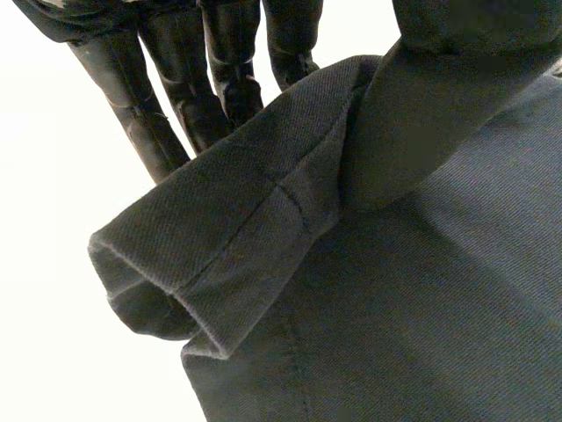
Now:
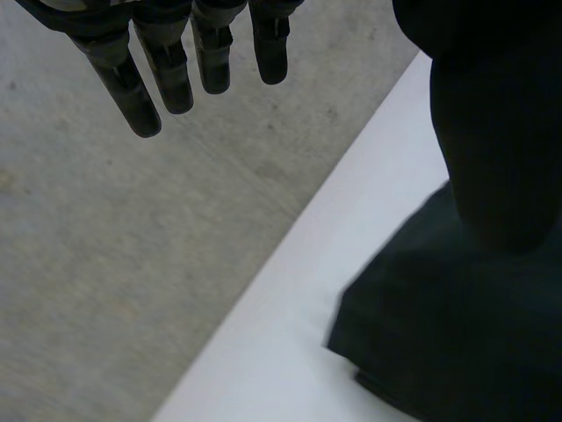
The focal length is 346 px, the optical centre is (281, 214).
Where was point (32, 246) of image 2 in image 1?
out of view
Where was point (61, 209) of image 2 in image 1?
out of view
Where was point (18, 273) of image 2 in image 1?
out of view
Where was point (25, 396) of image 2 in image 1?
out of view
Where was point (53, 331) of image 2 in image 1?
out of view
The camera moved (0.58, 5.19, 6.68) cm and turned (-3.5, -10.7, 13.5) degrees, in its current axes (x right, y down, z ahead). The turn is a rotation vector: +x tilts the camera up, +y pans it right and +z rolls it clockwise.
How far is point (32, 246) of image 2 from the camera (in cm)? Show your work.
Match in image 1: out of view, so can't triangulate
Depth ≈ 52.1 cm
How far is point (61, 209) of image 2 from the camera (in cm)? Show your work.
Match in image 1: out of view, so can't triangulate
Depth ≈ 53.5 cm
